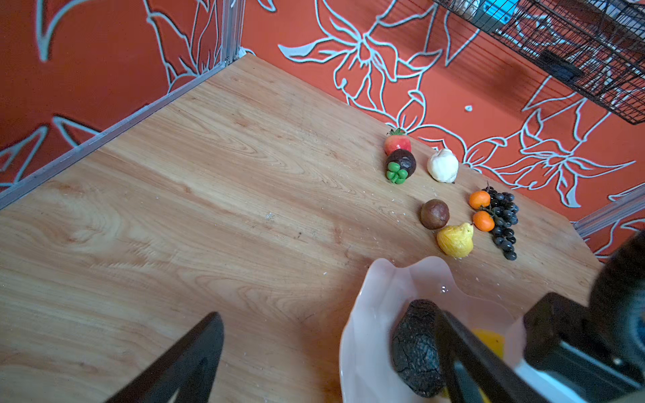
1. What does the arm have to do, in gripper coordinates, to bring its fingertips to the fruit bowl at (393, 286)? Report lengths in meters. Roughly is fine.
Right by 0.08 m, down by 0.13 m and forward by 0.14 m.
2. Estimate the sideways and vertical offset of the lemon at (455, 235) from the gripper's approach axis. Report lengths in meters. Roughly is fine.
Right by 0.22 m and down by 0.14 m.
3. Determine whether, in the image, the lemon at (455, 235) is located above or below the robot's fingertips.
Above.
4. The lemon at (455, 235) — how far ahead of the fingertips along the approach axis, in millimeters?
About 251 mm.
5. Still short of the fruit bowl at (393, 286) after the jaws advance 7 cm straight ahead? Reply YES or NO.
YES.
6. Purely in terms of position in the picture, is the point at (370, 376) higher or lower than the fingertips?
Lower.
